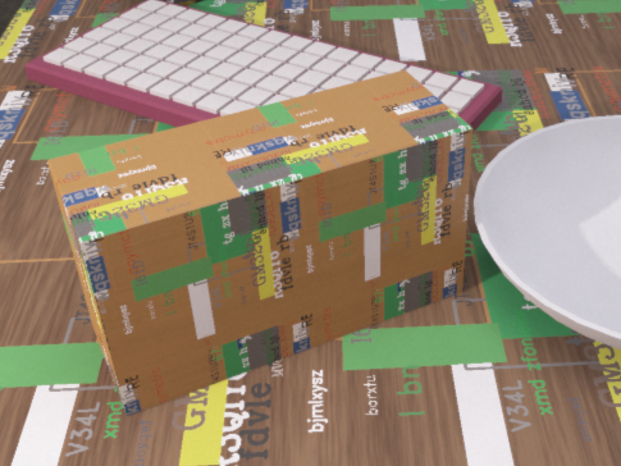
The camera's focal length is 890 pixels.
Between the spot at pixel (x=318, y=135) and the box located at (x=265, y=231), the distance is 49 millimetres.
Weighing the spot at pixel (x=133, y=118) against the box located at (x=265, y=231) for camera distance, the nearer is the box located at (x=265, y=231).
The z-distance from the camera to the spot at pixel (x=487, y=293) is 440 millimetres.
By my estimate, the spot at pixel (x=555, y=283) is 435 millimetres from the camera.
Comparing how far the spot at pixel (x=510, y=137) and the spot at pixel (x=400, y=179) are from the camera, the nearer is the spot at pixel (x=400, y=179).
The spot at pixel (x=82, y=201) sits 353 millimetres from the camera.
In the real scene, the spot at pixel (x=555, y=283) and the spot at pixel (x=133, y=118) are separated by 301 millimetres, point to point.
